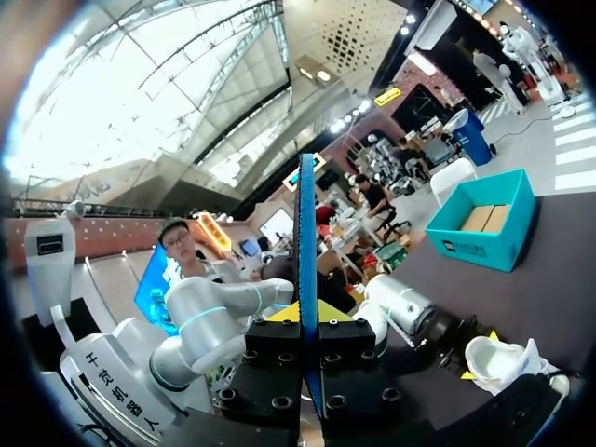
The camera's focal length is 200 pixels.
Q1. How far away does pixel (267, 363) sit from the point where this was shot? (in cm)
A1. 6.5 cm

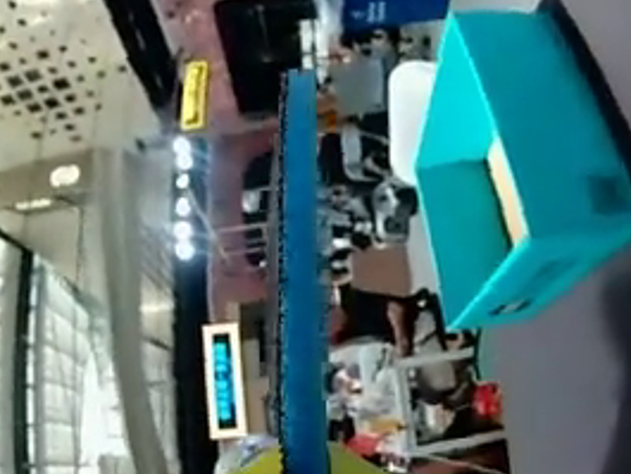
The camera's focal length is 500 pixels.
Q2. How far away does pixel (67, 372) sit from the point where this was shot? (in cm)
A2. 588.9 cm

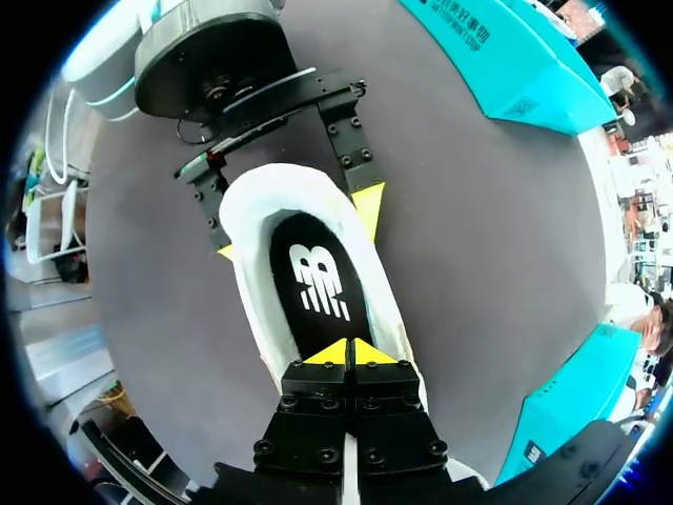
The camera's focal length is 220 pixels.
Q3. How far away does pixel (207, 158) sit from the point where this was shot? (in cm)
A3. 10.8 cm

